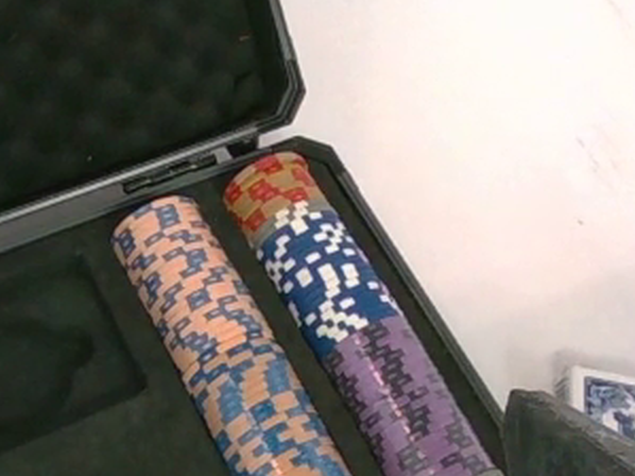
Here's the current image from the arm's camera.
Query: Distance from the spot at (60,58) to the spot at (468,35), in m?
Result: roughly 0.257 m
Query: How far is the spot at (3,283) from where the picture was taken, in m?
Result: roughly 0.351 m
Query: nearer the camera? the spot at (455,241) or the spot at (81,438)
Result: the spot at (81,438)
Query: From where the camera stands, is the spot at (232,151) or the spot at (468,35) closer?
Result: the spot at (232,151)
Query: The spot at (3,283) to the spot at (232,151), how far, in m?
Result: roughly 0.119 m
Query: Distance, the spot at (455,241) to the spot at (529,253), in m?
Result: roughly 0.038 m
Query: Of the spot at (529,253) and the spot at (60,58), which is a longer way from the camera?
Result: the spot at (529,253)
